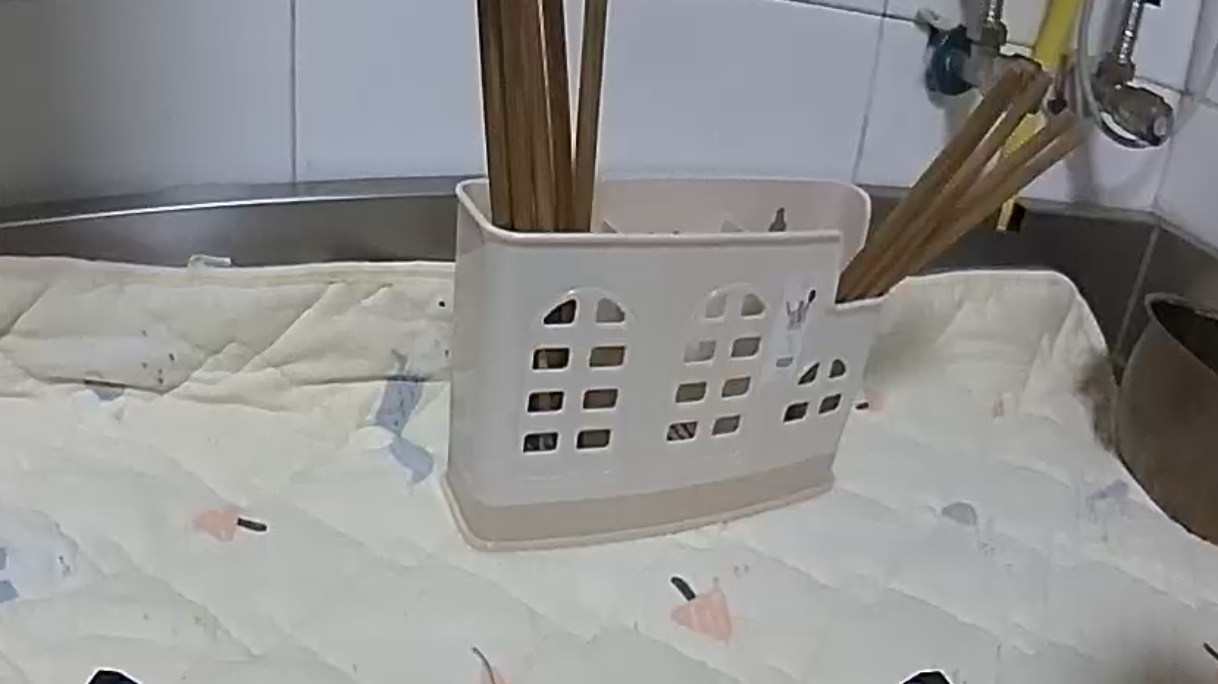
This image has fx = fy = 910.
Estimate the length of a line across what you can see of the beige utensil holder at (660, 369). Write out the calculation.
True size: about 15.5 cm
Edges: (663, 179), (663, 532)
Size in pixels = 532 - 179 = 353 px
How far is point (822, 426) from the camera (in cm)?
41.4
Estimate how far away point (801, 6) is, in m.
0.449
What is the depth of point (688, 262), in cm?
32.8
